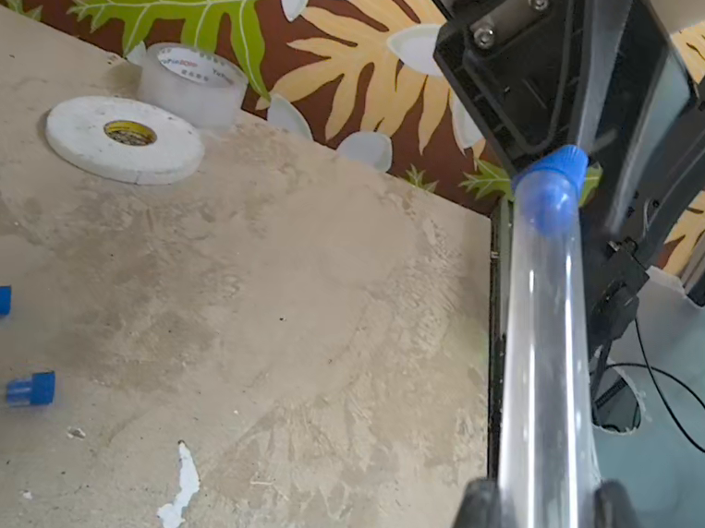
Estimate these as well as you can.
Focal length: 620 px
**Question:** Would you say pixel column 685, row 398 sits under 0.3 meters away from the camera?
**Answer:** Nope.

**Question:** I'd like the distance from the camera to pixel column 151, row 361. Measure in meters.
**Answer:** Somewhere near 0.473 meters.

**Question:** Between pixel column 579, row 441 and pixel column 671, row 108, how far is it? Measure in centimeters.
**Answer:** Estimated: 13.1 centimeters.

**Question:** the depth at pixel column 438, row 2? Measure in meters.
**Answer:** Looks like 0.204 meters.

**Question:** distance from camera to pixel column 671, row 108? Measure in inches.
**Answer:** I'd estimate 7.1 inches.

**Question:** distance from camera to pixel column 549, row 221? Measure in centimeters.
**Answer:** Roughly 13.1 centimeters.

